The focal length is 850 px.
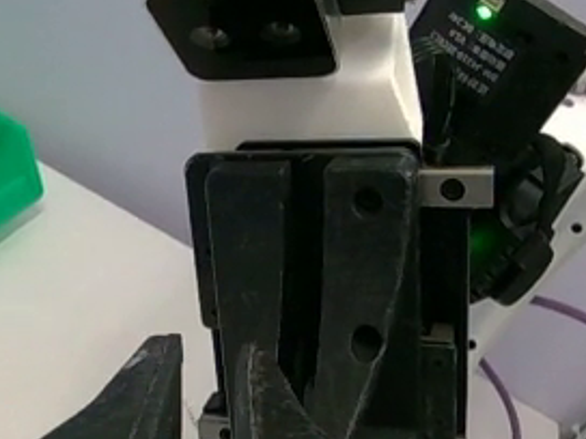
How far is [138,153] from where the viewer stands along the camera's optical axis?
889 mm

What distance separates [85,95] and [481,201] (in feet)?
2.380

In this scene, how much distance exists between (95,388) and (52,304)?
0.096 metres

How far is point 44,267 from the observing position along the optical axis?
2.397 feet

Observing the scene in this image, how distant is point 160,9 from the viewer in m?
0.196

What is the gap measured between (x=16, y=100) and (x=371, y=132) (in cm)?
75.7

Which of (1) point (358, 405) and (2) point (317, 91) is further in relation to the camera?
(2) point (317, 91)

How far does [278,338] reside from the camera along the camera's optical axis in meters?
0.201

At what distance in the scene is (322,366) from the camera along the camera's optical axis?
0.647 feet

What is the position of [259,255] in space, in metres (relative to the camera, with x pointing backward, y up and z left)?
(-0.205, -0.009, 0.008)

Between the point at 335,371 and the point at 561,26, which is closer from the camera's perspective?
the point at 335,371

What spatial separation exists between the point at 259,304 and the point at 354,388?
30 millimetres

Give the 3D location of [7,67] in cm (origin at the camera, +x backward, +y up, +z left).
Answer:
(-88.7, 16.0, 30.2)

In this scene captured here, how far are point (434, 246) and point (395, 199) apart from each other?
0.119 feet

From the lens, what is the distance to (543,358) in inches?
34.72

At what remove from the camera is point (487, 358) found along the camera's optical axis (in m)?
0.898

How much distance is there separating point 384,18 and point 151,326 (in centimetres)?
56.4

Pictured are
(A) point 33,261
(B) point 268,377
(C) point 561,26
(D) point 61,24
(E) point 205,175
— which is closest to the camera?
(B) point 268,377

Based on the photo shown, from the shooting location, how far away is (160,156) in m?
0.884

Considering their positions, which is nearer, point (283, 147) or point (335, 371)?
point (335, 371)

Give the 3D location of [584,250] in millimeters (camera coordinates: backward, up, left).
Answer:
(-822, -31, -277)

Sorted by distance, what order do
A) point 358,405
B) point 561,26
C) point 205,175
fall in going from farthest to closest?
point 561,26 > point 205,175 > point 358,405

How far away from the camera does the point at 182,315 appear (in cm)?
76.8
